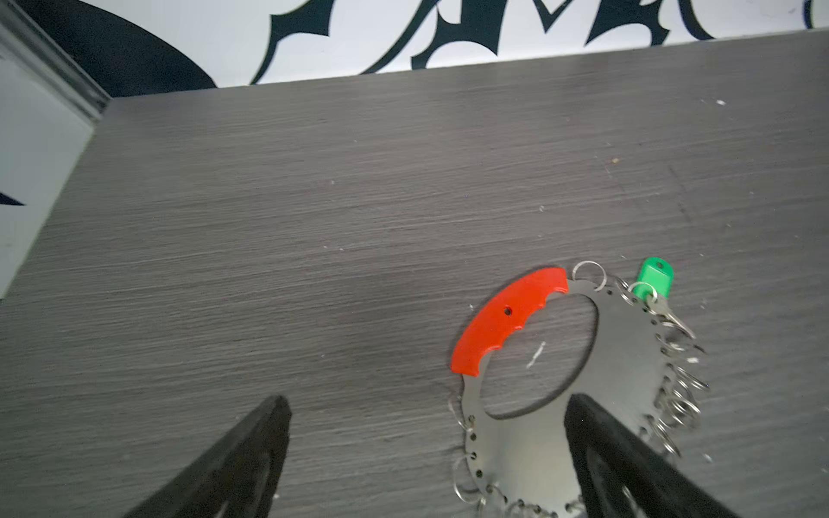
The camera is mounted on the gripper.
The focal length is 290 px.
### Along the gripper's axis, how far is the red plastic grip at (502,317) ahead of the jaws (mm)? No need to be exact. Number only.
111

### Along the gripper's axis, how far is the green key tag at (657,272) ahead of the jaws (mm)? No need to be exact. Number only.
138

### How far should the hand move laterally to line up with the red plastic grip at (502,317) (mm)? No need to be exact. Number only. Count right as positive.
60

### How much left-right adjustment before the fingers are lined up with the green key tag at (657,272) (mm)? No need to be exact. Number only. Positive means right.
190

